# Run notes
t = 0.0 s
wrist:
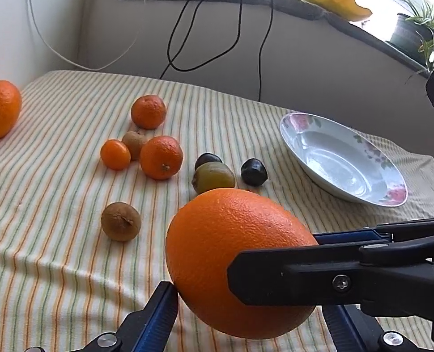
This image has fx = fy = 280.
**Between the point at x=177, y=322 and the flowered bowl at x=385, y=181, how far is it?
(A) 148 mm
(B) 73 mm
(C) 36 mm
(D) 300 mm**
(D) 300 mm

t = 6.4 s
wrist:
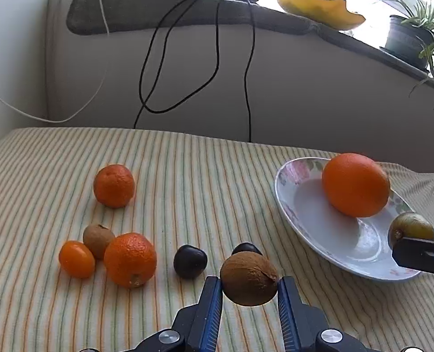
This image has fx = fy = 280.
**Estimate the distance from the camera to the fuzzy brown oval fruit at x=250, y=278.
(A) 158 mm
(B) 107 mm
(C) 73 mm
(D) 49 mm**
(B) 107 mm

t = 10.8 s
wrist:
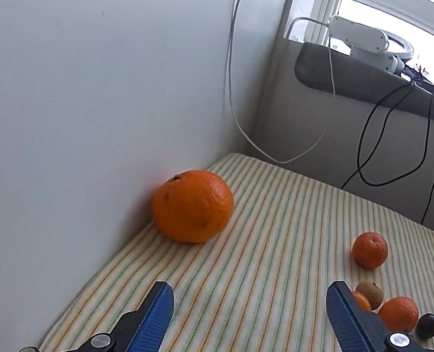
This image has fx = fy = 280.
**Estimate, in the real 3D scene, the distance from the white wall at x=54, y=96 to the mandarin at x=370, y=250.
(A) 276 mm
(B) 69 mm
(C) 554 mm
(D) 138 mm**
(A) 276 mm

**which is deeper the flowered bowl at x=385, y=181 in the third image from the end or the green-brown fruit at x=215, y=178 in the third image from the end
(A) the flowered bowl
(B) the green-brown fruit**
(A) the flowered bowl

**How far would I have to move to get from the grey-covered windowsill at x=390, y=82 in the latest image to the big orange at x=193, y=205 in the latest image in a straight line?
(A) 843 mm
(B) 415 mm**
(B) 415 mm

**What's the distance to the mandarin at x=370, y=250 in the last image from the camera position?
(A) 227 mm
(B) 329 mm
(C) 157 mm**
(A) 227 mm

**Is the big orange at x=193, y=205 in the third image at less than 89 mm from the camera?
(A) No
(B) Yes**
(A) No

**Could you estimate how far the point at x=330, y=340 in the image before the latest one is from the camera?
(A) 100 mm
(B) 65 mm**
(B) 65 mm

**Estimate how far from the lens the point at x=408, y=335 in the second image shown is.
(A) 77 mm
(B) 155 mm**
(B) 155 mm

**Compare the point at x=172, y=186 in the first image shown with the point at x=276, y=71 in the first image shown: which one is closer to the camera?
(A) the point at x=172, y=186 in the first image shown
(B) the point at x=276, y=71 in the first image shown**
(A) the point at x=172, y=186 in the first image shown

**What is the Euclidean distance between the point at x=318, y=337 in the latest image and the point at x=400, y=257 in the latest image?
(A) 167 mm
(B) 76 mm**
(A) 167 mm

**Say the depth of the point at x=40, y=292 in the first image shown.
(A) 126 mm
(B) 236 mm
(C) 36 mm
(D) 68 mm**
(A) 126 mm

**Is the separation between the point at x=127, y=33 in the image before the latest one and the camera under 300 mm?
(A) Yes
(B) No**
(B) No

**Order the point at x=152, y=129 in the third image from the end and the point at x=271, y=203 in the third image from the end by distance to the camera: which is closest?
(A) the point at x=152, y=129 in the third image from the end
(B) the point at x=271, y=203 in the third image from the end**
(B) the point at x=271, y=203 in the third image from the end

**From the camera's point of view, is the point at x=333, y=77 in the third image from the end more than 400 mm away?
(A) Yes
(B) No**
(A) Yes

